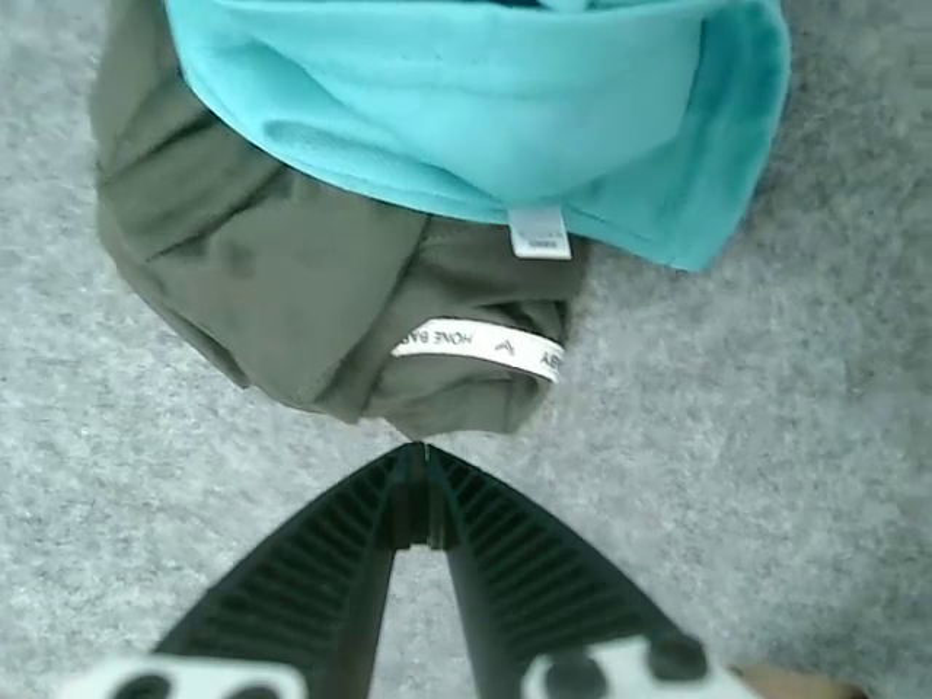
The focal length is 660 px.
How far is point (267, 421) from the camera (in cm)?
21.6
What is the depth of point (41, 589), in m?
0.24
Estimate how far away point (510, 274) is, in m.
0.18
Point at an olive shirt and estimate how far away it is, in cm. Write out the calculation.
Position in the image: (278, 278)
Edges: (95, 133), (547, 390)
Apparent span = sqrt((547 - 95)^2 + (390 - 133)^2) = 520 px
Real span ≈ 13.7 cm
Distance = focal length * real span / apparent span = 660 * 13.7 / 520 = 17.4 cm
